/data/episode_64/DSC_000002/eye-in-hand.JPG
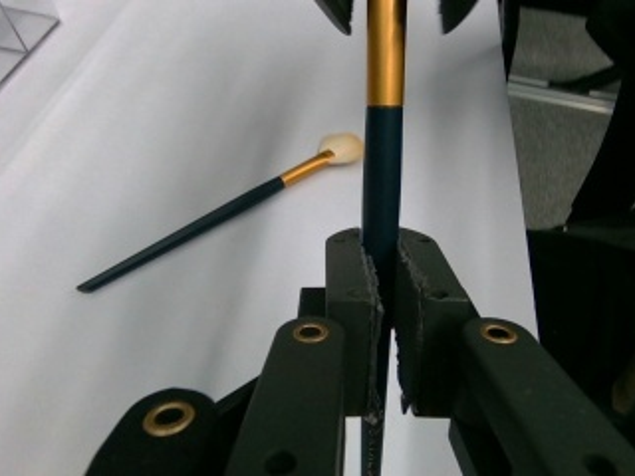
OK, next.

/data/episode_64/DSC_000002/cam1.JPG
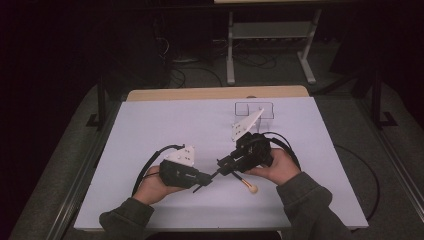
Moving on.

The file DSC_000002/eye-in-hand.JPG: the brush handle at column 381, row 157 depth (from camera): 3 inches
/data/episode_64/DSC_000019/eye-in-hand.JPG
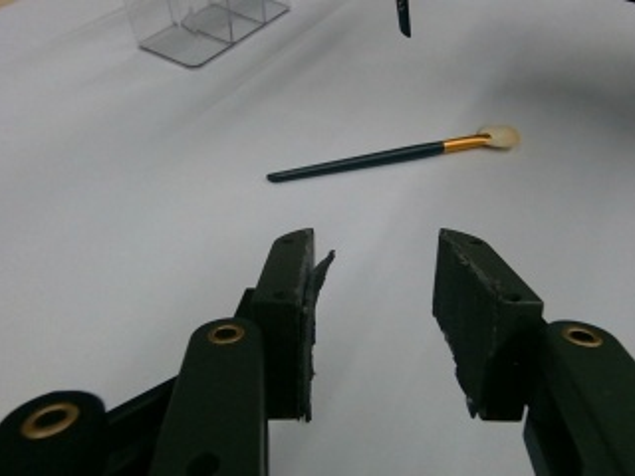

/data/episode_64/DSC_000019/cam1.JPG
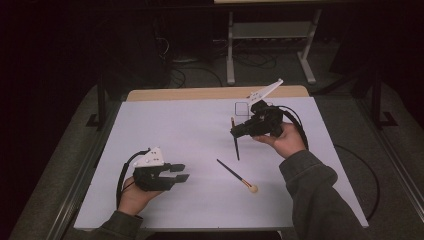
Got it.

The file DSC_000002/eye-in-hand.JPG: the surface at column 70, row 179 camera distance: 9 inches
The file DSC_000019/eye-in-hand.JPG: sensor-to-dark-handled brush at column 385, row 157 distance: 10 inches
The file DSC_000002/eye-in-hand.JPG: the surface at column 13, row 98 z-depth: 10 inches
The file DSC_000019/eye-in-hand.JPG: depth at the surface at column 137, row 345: 7 inches
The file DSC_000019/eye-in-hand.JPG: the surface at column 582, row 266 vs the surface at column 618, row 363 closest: The surface at column 618, row 363
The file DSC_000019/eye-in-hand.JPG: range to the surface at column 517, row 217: 9 inches
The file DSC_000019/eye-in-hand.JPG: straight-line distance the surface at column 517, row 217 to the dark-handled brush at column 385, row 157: 3 inches
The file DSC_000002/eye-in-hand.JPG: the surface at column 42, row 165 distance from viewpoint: 9 inches
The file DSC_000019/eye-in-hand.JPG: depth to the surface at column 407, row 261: 8 inches
